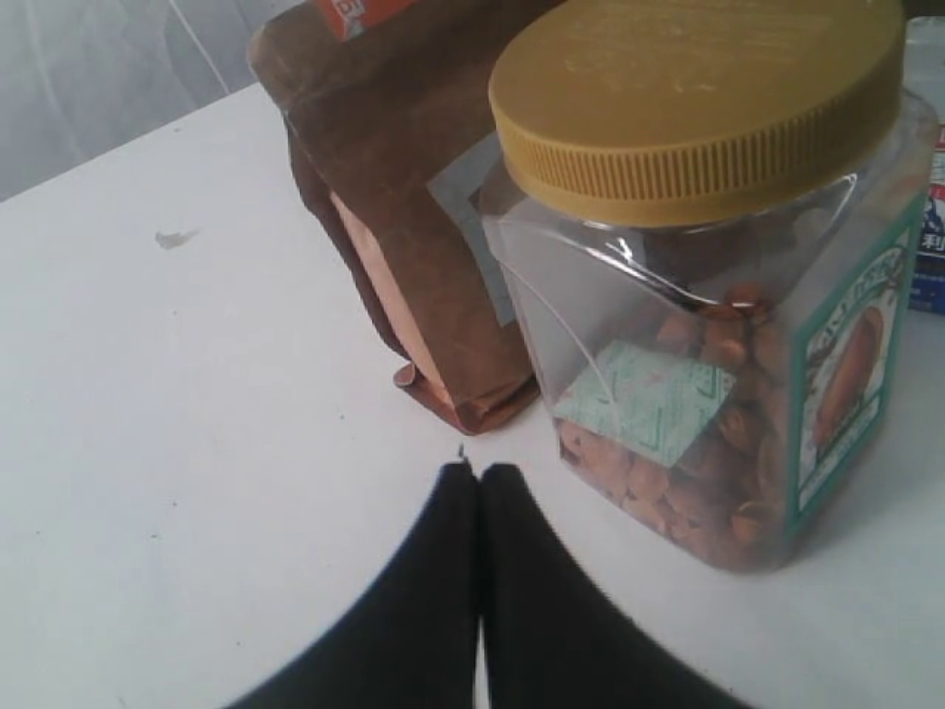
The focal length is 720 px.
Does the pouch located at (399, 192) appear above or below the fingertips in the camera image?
Above
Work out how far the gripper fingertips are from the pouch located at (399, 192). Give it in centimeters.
Around 14.4 cm
